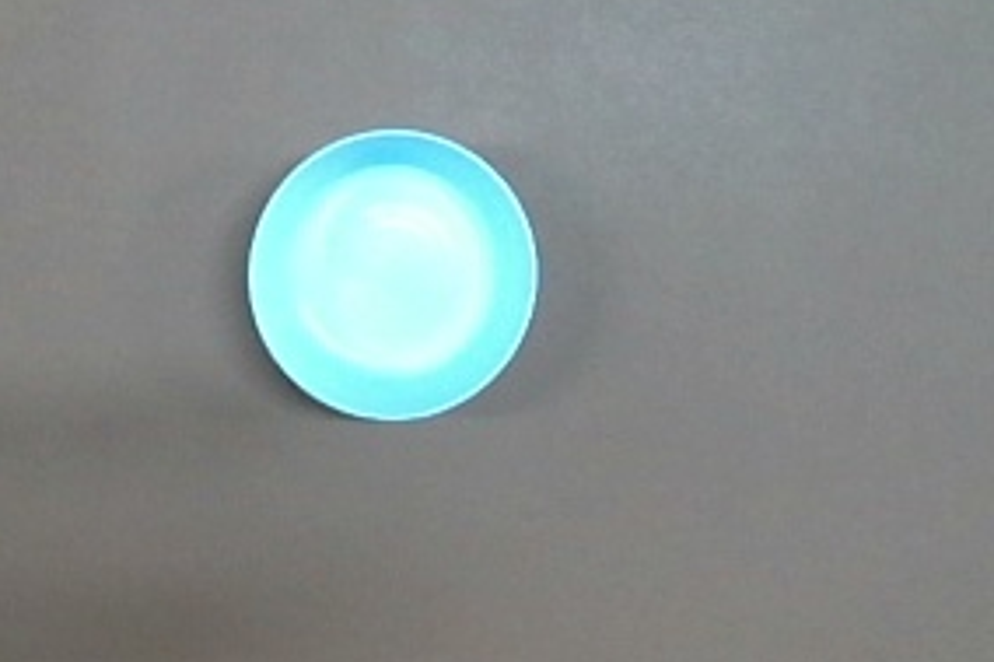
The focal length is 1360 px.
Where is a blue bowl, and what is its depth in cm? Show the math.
Location: (390, 264)
Opposite edges: (250, 274), (537, 274)
Size in pixels = 537 − 250 = 287 px
True size ≈ 12.2 cm
Depth = focal length × true size / size in pixels = 1360 × 12.2 / 287 = 57.8 cm
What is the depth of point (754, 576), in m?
0.622
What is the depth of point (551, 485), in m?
0.618
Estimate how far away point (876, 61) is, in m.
0.578
